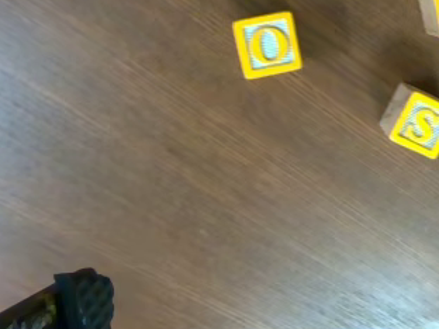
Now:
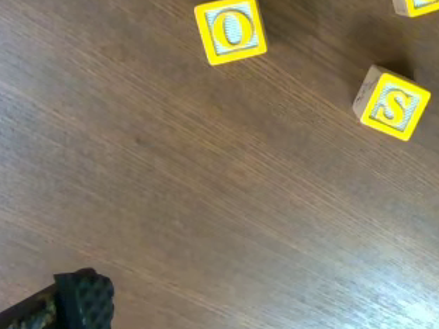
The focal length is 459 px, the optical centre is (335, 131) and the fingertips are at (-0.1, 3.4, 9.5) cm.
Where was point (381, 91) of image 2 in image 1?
[411, 109]
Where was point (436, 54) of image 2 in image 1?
out of view
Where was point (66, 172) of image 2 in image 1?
[98, 178]
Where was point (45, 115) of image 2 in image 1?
[82, 122]
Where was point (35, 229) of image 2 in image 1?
[65, 232]
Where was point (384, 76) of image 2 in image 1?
[415, 95]
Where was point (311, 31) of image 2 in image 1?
[343, 48]
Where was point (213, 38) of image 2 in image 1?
[249, 53]
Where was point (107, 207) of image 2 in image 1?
[135, 213]
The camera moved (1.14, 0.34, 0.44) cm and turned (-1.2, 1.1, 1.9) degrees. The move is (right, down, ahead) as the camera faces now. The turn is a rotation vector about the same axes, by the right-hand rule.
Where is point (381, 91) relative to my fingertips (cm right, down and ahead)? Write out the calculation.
Same point in image 1: (411, 109)
Lens distortion: small
With the camera's turn undone = (411, 109) rotated by (1.2, -1.1, -1.9) degrees = (401, 97)
Shift in x = 401 - 381 = 20 px
Pixels from centre = 401 - 335 = 66 px
Depth = (focal length × move right - pixels from centre × move ahead) / shift = (459 × 1.14 - 66 × 0.44) / 20 = (523.26 - 29.04) / 20 = 494.22 / 20 = 24.7 cm
Right of the camera = (x - centre x) × depth / focal length = (381 - 335) × 24.7 / 459 = 2.5 cm
Down from the camera = (y - centre y) × depth / focal length = (91 - 131) × 24.7 / 459 = -2.2 cm
From the fingertips = (right, down, depth) - fingertips = (2.5, -2.2, 24.7) - (-0.1, 3.4, 9.5) = (2.6, -5.6, 15.2) cm
Between the fingers? no
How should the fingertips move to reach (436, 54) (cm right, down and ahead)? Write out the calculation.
Same point in image 1: out of view, so can't triangulate
Estimated depth ≈ 27.7 cm
Right of the camera = (x - centre x) × depth / focal length = (436 - 335) × 27.7 / 459 = 6.1 cm
Down from the camera = (y - centre y) × depth / focal length = (54 - 131) × 27.7 / 459 = -4.6 cm
From the fingertips = (right, down, depth) - fingertips = (6.1, -4.6, 27.7) - (-0.1, 3.4, 9.5) = (6.2, -8.0, 18.2) cm
Between the fingers? no
